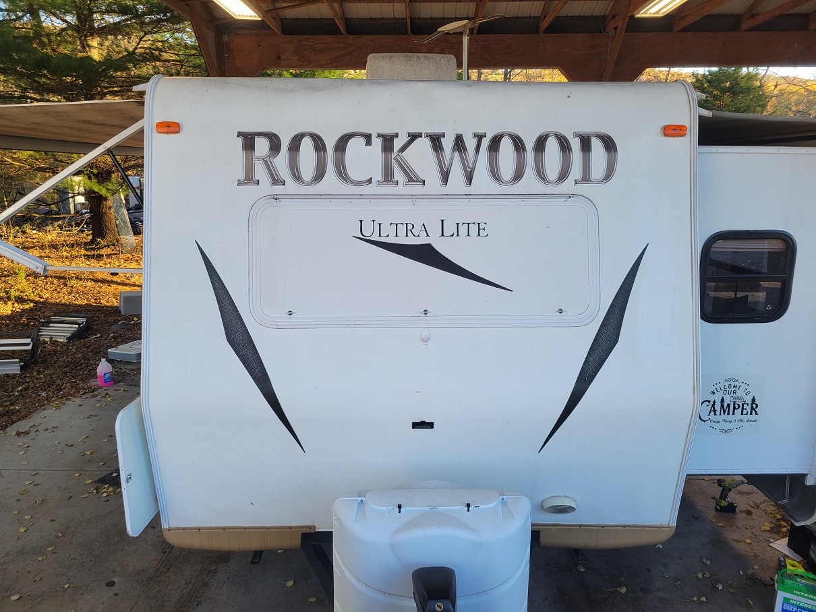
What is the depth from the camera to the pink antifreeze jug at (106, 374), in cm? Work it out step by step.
Edge pixels: (103, 358), (105, 386)
True span across the line of sight ≈ 31.5 cm
Apparent span = sqrt((105 - 103)^2 + (386 - 358)^2) = 28 px
Focal length ≈ 610 px
Distance = focal length * true span / apparent span = 610 * 31.5 / 28 = 686.2 cm
